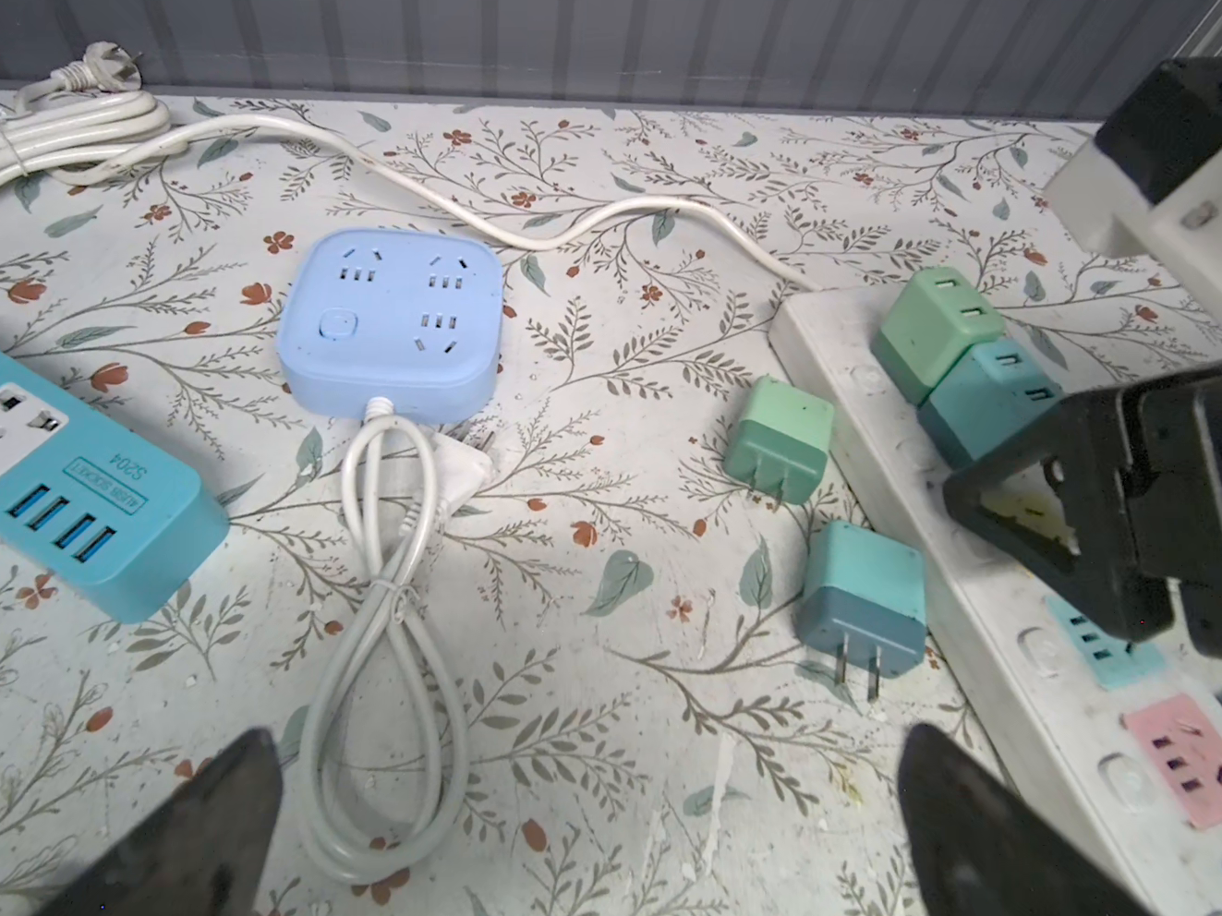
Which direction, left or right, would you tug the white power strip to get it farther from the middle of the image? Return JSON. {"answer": "right"}
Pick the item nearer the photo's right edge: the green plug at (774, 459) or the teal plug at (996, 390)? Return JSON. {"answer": "the teal plug"}
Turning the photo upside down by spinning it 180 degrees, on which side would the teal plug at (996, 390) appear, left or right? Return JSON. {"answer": "left"}
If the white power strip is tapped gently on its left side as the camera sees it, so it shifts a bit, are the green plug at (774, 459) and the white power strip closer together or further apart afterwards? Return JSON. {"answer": "further apart"}
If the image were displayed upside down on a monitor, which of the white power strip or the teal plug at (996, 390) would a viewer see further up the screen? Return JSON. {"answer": "the white power strip"}
